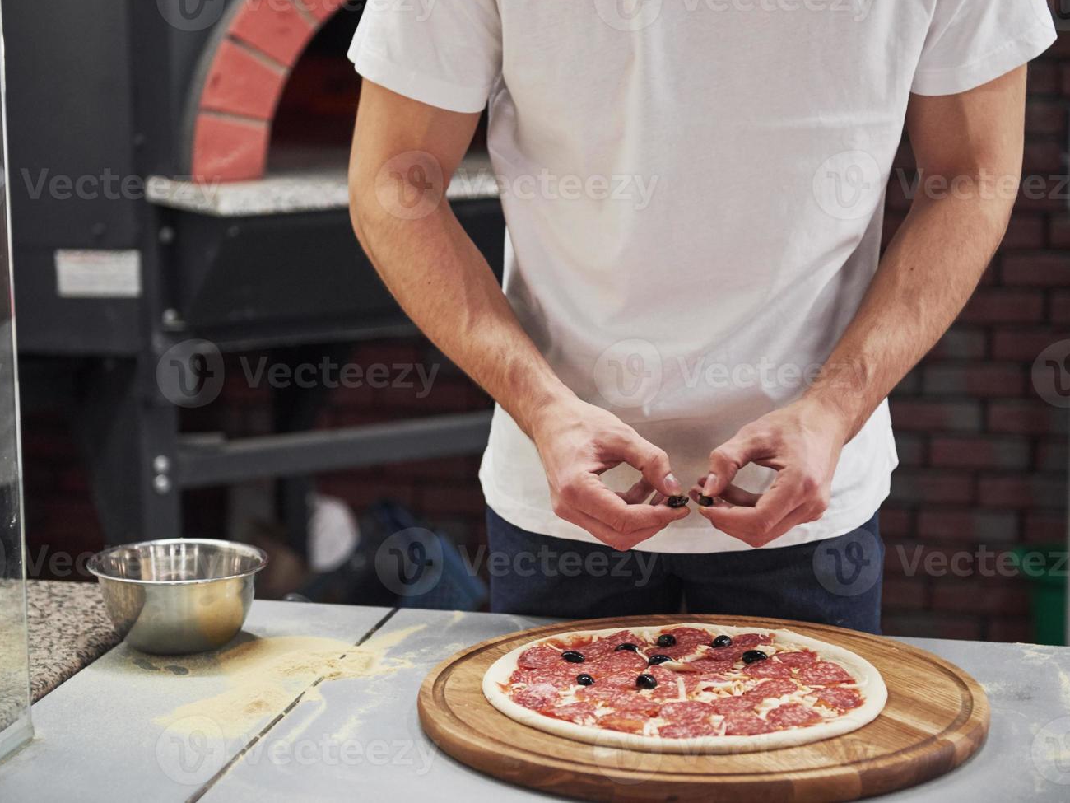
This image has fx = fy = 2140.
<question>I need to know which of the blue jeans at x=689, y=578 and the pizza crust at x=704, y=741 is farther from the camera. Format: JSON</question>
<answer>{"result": "blue jeans"}</answer>
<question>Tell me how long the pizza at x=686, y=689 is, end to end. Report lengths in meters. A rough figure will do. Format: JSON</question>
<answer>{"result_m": 0.3}</answer>
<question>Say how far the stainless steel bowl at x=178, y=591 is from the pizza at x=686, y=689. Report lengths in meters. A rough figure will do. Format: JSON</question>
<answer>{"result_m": 0.5}</answer>
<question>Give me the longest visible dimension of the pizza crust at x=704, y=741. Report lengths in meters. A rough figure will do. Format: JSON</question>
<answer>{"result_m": 0.3}</answer>
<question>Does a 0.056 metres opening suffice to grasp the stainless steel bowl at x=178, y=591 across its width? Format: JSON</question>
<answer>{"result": false}</answer>
